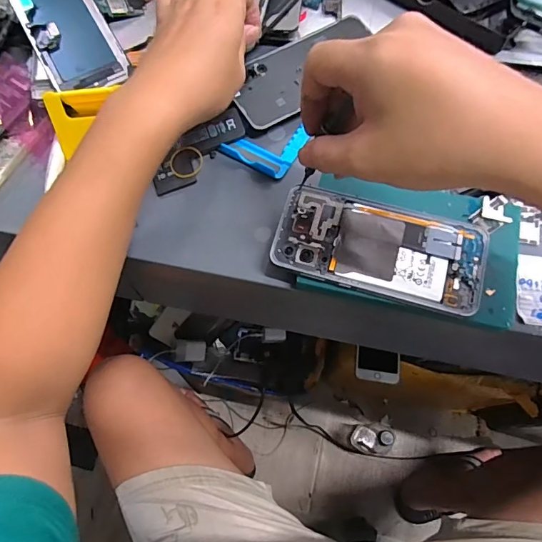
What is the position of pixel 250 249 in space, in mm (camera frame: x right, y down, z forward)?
(-19, -18, 361)

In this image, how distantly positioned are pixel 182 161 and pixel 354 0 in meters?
0.254

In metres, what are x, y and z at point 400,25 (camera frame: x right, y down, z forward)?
(0.065, -0.124, 0.228)

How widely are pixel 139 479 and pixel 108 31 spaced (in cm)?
49.2

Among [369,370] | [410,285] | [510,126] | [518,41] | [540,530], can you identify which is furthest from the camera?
[369,370]

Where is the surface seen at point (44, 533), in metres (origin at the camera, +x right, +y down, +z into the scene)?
(-0.117, 0.136, 0.193)

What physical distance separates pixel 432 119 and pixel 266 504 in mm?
495

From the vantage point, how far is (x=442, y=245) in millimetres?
335

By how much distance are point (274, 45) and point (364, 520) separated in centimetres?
92.4

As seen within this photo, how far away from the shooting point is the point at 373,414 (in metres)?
1.009

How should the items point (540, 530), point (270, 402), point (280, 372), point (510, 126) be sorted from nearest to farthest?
1. point (510, 126)
2. point (540, 530)
3. point (280, 372)
4. point (270, 402)

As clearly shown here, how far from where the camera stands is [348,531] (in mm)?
879

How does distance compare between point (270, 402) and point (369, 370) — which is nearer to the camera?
point (369, 370)

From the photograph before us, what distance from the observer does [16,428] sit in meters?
0.244

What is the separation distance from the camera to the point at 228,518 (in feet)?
1.540

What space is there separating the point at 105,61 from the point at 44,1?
91 millimetres

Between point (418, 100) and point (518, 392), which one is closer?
point (418, 100)

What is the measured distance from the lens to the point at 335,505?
2.959 ft

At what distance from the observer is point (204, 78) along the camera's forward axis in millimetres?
316

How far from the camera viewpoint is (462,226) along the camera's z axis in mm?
345

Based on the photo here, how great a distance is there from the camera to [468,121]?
209 mm

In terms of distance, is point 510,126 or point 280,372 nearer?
point 510,126

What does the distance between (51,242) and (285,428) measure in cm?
83.9
